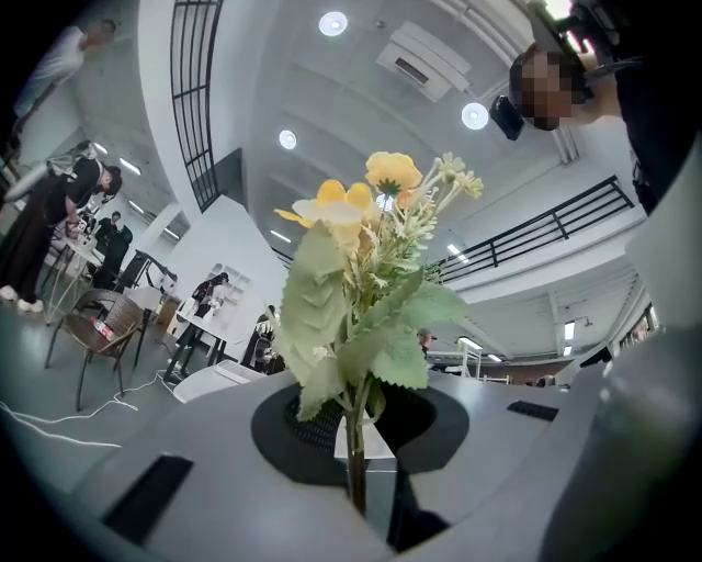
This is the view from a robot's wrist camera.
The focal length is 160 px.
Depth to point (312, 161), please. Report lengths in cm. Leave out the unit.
400.0
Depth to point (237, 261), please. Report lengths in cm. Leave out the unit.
312.1
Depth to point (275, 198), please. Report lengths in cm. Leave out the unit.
489.9
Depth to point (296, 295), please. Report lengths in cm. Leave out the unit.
7.6
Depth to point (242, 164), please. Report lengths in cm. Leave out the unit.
350.2
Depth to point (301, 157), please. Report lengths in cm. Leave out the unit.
384.5
